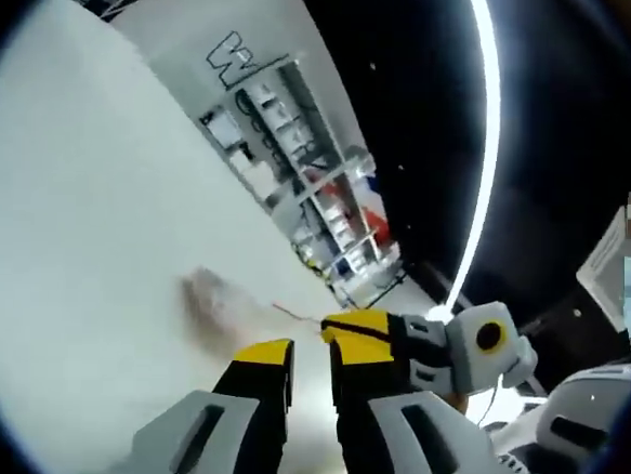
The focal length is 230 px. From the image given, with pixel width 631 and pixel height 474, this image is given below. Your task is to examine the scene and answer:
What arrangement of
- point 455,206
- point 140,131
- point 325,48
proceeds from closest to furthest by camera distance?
point 140,131 < point 325,48 < point 455,206

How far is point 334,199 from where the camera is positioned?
11.038 ft

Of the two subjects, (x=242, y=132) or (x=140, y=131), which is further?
(x=242, y=132)

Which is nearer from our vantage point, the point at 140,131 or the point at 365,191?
the point at 140,131

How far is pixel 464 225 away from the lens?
120.23 inches

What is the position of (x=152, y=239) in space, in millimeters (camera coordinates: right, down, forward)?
(-132, 2, 151)

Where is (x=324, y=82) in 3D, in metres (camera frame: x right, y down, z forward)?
(0.128, -2.153, 2.673)

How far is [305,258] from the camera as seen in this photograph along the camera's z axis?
1.349 metres

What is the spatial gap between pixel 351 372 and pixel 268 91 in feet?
8.651

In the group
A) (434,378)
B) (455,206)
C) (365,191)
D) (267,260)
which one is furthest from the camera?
(365,191)

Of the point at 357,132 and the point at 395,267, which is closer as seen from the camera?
the point at 357,132

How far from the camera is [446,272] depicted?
433.1 cm

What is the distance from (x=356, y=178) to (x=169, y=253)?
3.225 metres

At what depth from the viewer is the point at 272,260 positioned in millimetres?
586

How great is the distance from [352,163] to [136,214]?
3.064m

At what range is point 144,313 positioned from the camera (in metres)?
0.099

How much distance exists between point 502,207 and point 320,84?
2.846 meters

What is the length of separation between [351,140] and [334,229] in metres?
1.526

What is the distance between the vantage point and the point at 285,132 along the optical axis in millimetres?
2439

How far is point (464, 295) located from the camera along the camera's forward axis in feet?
12.461

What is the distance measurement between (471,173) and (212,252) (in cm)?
306.8

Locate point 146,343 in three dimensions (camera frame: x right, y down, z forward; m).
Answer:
(-0.089, 0.056, 0.086)

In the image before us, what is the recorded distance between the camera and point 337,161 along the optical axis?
119.83 inches
